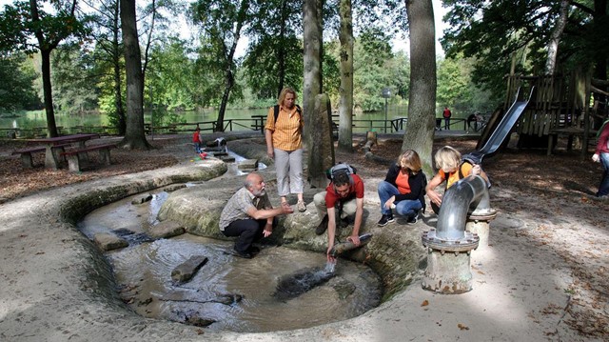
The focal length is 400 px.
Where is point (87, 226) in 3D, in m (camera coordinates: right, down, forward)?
(-3.65, 0.93, 6.79)

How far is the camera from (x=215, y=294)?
169 inches

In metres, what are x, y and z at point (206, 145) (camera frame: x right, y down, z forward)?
(-4.24, -1.11, 17.38)

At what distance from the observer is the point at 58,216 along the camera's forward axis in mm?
6375

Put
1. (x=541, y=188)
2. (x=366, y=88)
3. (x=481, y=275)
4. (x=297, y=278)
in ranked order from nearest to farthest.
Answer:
1. (x=481, y=275)
2. (x=297, y=278)
3. (x=541, y=188)
4. (x=366, y=88)

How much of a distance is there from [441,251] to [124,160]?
11.3 meters

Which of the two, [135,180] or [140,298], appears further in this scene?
[135,180]

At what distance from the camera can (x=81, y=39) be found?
17297mm

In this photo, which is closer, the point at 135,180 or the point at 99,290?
the point at 99,290

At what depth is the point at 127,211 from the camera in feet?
24.8

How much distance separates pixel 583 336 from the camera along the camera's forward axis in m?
2.77

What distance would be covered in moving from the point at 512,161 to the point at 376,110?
5954 centimetres

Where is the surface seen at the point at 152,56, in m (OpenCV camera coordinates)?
(-10.45, -7.86, 27.80)

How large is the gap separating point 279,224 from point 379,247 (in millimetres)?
1581

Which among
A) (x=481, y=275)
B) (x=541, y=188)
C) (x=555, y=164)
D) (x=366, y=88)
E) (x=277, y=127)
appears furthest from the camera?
(x=366, y=88)

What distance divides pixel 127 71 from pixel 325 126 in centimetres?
1062

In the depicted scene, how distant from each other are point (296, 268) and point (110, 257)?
2.51 meters

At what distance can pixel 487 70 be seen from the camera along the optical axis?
18672 millimetres

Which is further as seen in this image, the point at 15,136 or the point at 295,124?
the point at 15,136

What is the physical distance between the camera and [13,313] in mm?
3326

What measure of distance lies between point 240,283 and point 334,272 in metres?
1.12

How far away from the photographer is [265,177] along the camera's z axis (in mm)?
8812

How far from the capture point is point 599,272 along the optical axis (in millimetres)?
3795
